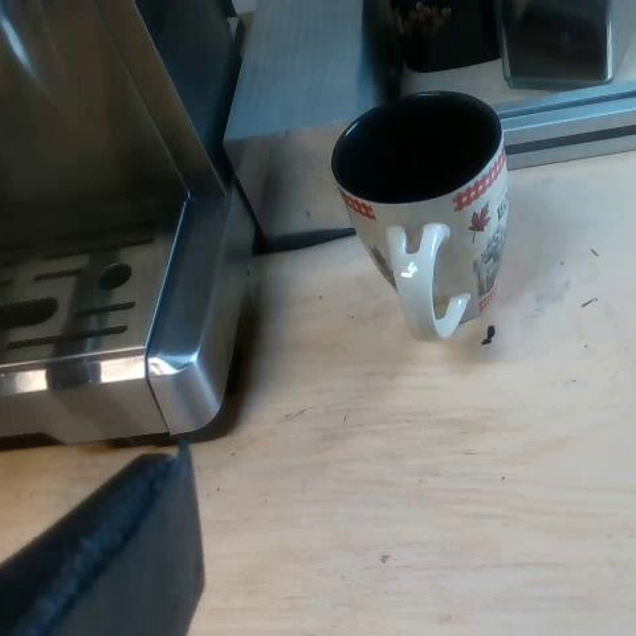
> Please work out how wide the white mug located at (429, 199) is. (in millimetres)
Around 78 mm
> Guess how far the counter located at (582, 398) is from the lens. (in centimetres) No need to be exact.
Around 40 cm
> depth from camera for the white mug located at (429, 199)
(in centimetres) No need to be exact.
Around 36 cm
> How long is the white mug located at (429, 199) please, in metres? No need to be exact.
Around 0.12 m
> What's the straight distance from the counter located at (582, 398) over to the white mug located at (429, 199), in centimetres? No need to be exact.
Around 13 cm
